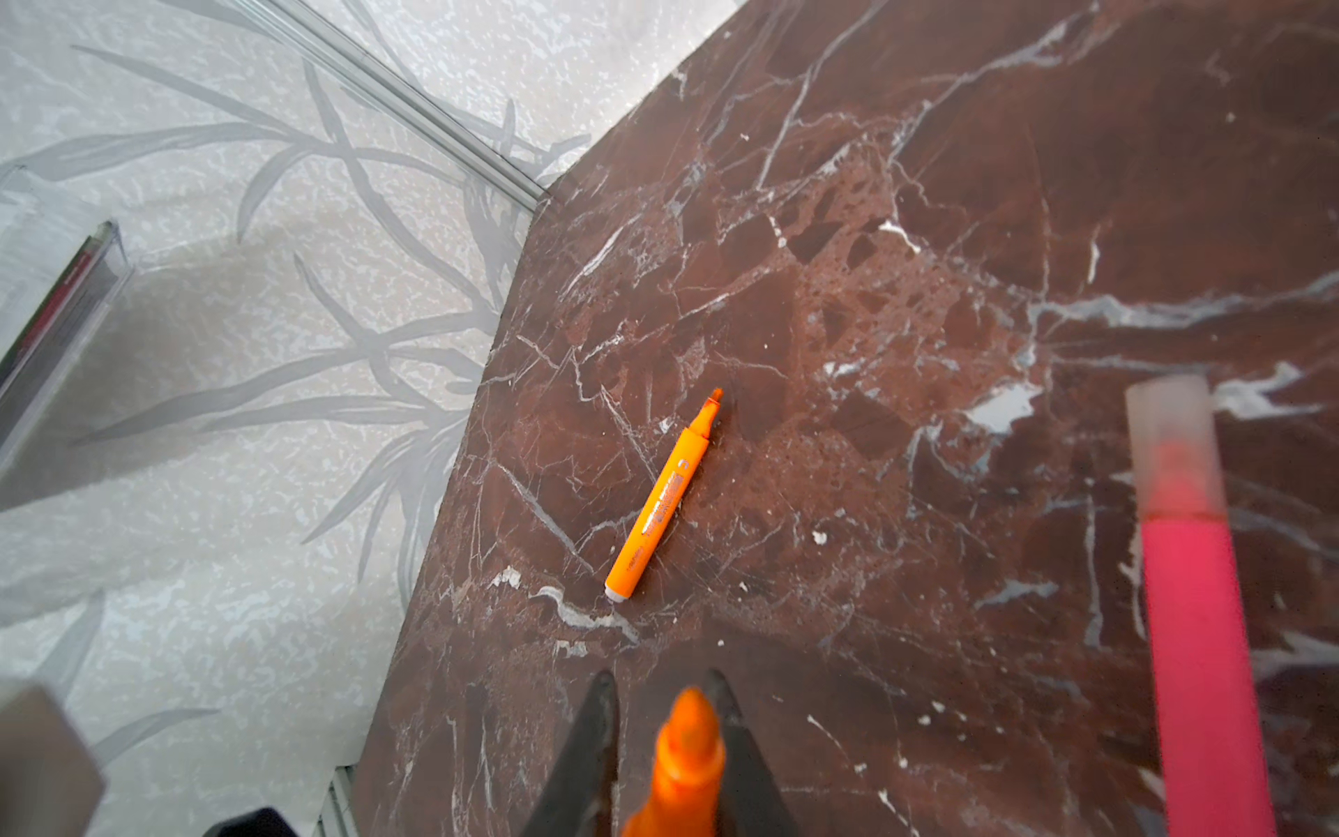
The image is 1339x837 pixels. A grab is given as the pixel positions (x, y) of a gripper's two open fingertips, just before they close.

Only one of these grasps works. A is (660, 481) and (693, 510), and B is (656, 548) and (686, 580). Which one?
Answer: A

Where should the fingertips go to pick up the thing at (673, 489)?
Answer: [[665, 452], [717, 487]]

